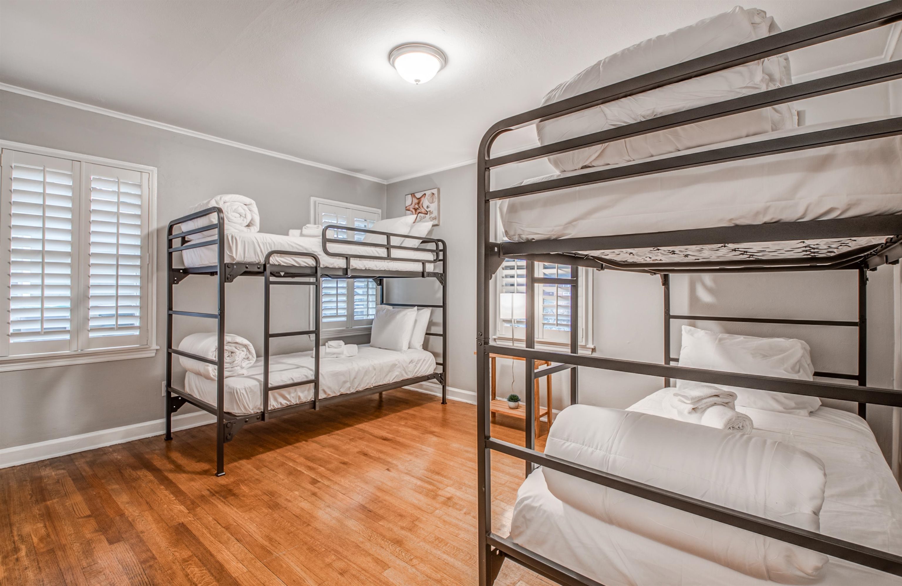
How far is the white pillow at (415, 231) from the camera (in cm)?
413.3
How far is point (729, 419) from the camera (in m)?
1.620
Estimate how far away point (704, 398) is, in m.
1.804
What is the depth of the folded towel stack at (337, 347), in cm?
371.1
